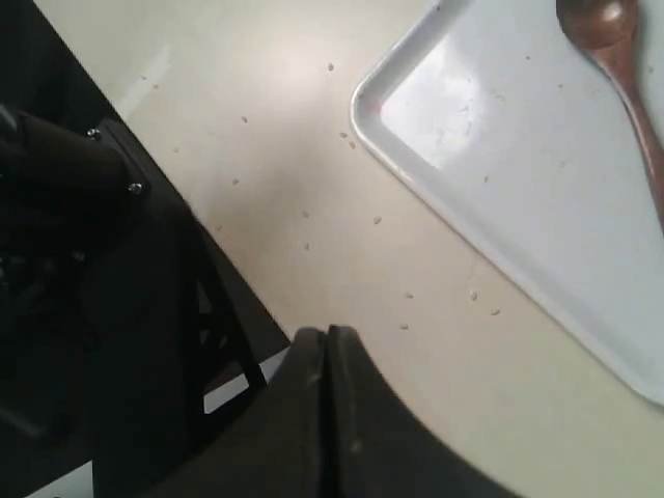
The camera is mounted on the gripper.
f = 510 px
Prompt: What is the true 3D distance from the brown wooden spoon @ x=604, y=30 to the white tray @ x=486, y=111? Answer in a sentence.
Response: I'd say 2.9 inches.

